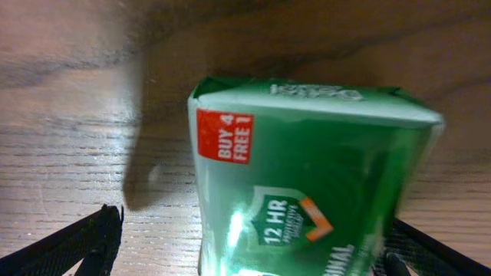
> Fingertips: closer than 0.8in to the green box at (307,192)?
No.
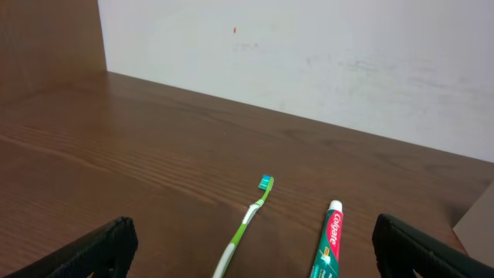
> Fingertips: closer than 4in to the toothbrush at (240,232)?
No.
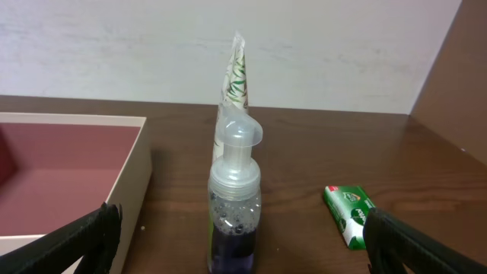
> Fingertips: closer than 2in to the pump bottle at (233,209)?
No.
